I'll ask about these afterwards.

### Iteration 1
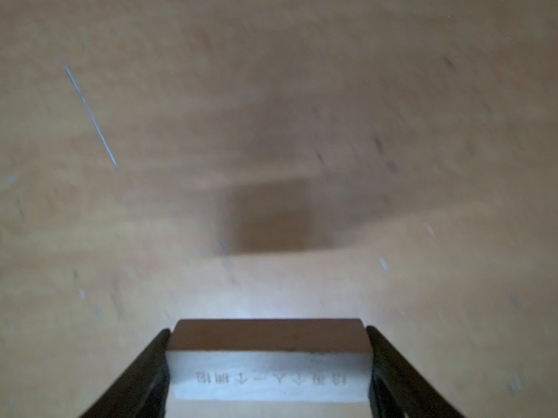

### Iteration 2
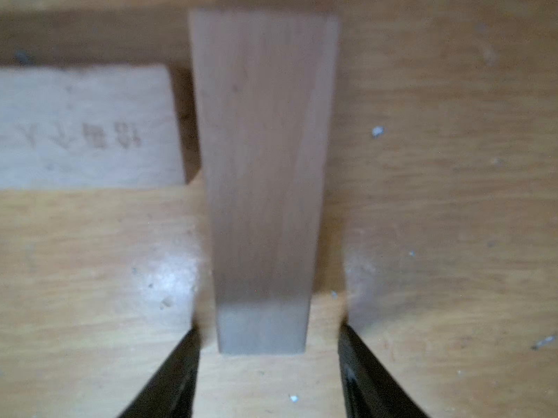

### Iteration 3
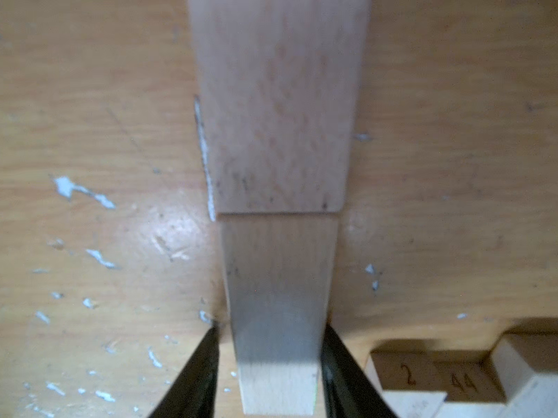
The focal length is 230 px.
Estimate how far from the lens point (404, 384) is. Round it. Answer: 9 centimeters.
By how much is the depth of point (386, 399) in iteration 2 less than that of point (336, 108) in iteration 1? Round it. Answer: 5 centimeters.
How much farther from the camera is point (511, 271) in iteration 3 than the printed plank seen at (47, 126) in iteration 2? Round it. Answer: 3 centimeters.
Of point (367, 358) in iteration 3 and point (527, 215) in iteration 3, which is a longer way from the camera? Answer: Point (367, 358) in iteration 3.
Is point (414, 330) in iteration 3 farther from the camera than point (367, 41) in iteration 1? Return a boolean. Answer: False
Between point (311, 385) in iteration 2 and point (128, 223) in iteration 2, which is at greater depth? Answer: Point (311, 385) in iteration 2.
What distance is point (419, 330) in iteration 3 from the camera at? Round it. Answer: 9 centimeters.
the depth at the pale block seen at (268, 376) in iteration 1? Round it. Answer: 8 centimeters.
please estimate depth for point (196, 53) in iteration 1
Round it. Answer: 11 centimeters.
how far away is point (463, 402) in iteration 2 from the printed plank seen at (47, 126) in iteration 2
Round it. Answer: 18 centimeters.
